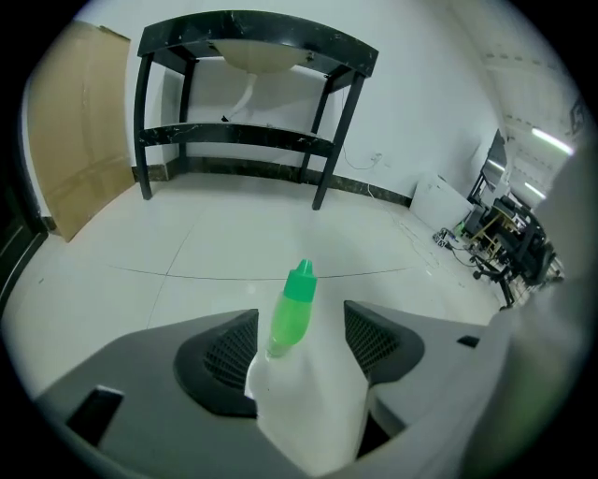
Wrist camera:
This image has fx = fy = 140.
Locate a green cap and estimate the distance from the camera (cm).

<296, 297>, 12 centimetres

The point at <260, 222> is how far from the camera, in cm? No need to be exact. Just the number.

56

